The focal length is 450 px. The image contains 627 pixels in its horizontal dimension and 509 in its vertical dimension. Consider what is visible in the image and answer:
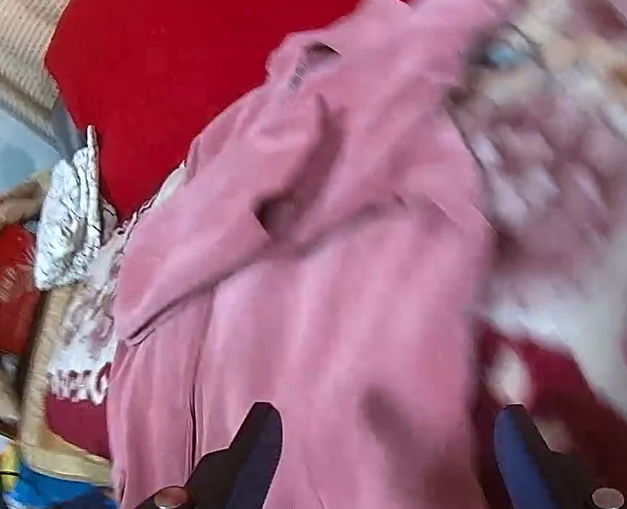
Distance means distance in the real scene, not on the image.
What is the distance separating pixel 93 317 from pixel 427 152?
1.981 ft

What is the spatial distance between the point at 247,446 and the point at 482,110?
8.55 inches

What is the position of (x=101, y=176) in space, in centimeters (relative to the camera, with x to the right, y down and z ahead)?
(-50.8, -19.0, 97.3)

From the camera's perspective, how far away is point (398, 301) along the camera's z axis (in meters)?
0.18

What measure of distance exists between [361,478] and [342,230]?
130mm

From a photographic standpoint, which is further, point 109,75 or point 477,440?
point 109,75

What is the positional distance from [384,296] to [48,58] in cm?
122.6

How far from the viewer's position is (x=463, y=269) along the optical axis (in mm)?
161

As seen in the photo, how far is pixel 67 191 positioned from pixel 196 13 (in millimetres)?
573

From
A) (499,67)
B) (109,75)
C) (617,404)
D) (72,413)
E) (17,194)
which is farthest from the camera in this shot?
(17,194)

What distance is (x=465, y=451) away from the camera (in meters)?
0.14

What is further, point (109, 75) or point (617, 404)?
point (109, 75)

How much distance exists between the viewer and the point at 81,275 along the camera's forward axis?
3.081 ft

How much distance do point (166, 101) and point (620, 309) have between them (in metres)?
0.78

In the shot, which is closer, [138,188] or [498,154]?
[498,154]

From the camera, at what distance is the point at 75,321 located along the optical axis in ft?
2.46

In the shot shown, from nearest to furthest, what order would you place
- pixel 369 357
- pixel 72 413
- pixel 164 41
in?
pixel 369 357 → pixel 72 413 → pixel 164 41

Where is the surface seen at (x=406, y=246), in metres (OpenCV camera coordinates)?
(0.042, -0.004, 0.197)

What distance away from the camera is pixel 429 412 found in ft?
0.49

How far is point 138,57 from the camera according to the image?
747 mm

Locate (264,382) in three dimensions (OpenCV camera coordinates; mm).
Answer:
(-26, 65, 221)

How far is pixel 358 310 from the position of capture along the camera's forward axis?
199mm

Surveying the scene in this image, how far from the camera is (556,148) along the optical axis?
0.593ft
